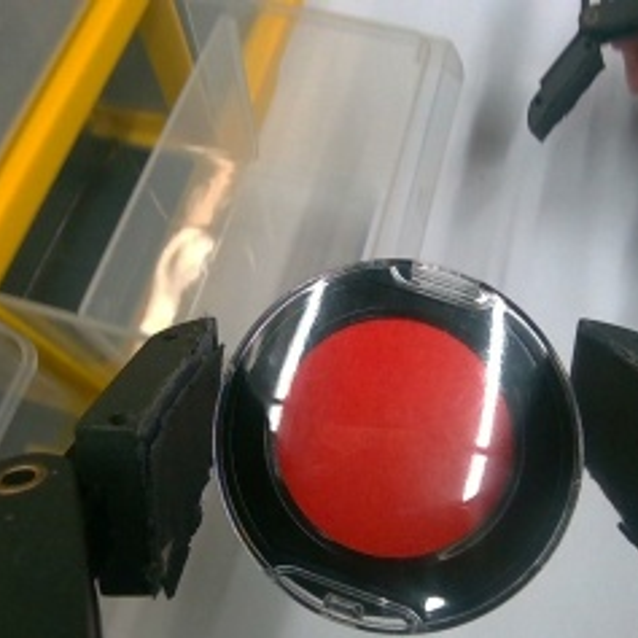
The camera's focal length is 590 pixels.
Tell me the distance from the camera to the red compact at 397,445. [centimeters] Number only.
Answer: 8.4
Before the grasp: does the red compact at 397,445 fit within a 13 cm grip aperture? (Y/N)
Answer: Y.
